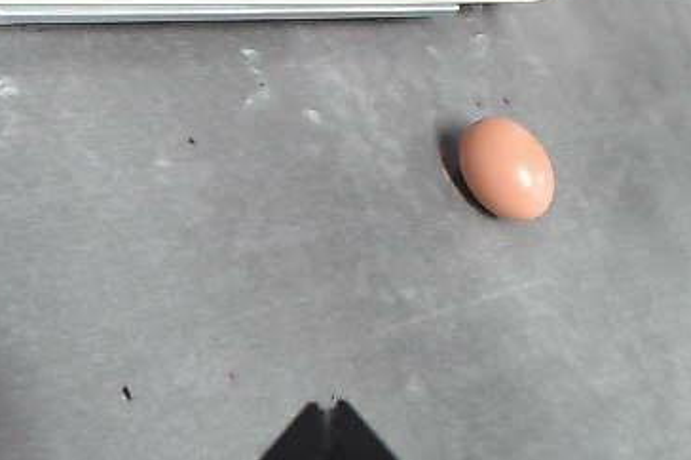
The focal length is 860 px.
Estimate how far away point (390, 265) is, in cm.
41.4
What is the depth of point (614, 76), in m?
0.595
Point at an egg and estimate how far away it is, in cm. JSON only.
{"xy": [505, 164], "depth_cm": 45.0}
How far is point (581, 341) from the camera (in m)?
0.455
